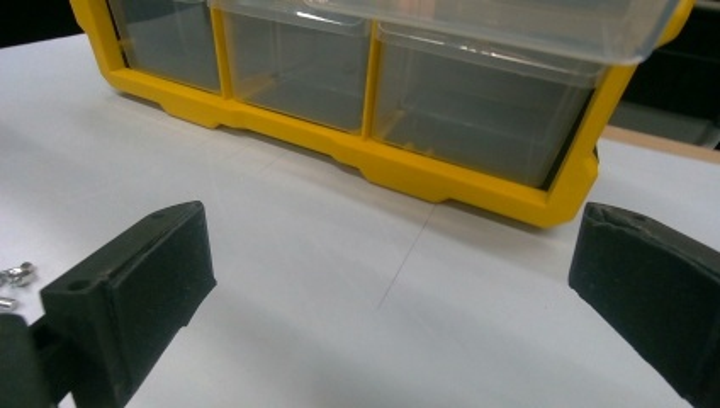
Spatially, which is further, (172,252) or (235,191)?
(235,191)

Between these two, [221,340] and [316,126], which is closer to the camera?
[221,340]

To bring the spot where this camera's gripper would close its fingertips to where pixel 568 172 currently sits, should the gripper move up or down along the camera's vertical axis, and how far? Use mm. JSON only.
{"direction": "up", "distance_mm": 25}

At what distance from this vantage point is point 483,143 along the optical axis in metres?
0.219

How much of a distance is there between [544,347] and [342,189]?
14.6 cm

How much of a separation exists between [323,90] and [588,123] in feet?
0.512

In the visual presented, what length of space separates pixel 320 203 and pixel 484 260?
10.5cm

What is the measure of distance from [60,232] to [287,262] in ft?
0.408

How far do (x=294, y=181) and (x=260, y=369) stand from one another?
0.134 metres

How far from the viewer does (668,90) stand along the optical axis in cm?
118.5

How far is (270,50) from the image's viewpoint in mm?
248

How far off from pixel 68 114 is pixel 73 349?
0.328 meters

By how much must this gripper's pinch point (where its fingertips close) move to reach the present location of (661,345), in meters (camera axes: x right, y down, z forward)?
(0.048, 0.018, -0.043)

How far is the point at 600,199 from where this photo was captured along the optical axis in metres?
0.261

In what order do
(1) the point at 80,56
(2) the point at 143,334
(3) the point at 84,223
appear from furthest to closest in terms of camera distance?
(1) the point at 80,56, (3) the point at 84,223, (2) the point at 143,334

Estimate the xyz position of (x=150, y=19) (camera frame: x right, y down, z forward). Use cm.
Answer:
(-15.9, -14.1, 27.9)

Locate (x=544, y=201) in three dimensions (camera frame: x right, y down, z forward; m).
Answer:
(0.106, -0.002, 0.209)

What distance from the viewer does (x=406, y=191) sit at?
24.4 centimetres

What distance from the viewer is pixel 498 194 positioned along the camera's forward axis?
0.707ft

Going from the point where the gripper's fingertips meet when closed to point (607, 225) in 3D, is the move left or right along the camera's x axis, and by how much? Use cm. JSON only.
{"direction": "right", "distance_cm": 4.3}

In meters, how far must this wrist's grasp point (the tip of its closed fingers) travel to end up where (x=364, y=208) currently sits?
0.122

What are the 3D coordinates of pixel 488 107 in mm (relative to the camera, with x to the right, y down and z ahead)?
(73, -54, 206)

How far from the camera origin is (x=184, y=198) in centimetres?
22.8

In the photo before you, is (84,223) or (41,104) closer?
(84,223)

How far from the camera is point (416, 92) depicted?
0.719ft

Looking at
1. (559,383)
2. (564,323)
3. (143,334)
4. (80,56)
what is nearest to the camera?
(143,334)

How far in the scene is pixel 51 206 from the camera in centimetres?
21.2
